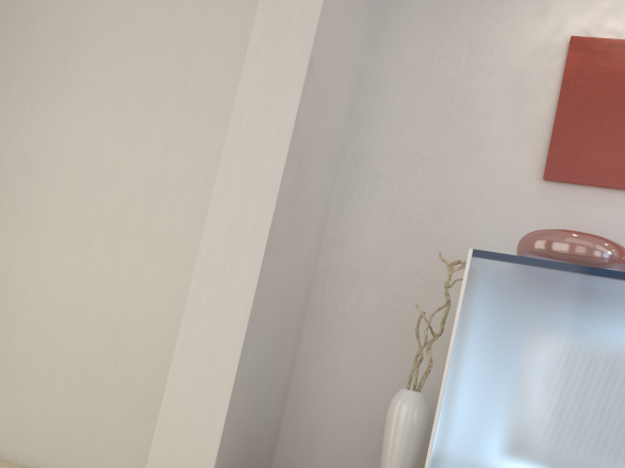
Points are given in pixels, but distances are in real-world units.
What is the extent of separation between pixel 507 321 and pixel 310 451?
57.1 inches

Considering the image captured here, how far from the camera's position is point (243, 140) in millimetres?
4754

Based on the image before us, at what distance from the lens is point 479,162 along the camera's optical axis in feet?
16.6

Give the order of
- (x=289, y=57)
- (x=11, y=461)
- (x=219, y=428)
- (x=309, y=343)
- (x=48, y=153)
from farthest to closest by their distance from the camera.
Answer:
(x=48, y=153), (x=11, y=461), (x=309, y=343), (x=289, y=57), (x=219, y=428)

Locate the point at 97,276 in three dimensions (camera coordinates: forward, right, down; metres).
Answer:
(5.71, -1.29, 0.25)

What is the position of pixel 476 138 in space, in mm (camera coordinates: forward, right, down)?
(5093, 885, -513)

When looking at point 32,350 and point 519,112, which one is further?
point 32,350

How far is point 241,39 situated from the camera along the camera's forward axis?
5770 millimetres

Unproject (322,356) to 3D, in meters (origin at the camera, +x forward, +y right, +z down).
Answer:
(5.09, 0.05, 0.67)

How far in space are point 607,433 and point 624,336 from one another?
1.36 ft

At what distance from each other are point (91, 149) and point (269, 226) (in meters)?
1.85

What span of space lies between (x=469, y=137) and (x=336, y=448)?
1.81 m

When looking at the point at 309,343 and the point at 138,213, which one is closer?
the point at 309,343

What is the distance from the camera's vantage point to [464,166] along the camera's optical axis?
5.08 m

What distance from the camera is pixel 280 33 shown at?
4.83 m

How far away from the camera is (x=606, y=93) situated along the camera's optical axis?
487cm

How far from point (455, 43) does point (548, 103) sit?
0.65m

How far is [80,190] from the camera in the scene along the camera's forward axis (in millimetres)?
5902

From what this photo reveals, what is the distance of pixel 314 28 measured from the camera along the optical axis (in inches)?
188

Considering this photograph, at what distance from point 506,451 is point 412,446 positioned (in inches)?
22.8

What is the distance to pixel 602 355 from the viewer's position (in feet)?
13.0

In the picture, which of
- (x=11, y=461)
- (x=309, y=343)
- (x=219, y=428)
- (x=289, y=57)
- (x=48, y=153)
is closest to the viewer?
(x=219, y=428)

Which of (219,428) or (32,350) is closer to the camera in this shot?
(219,428)
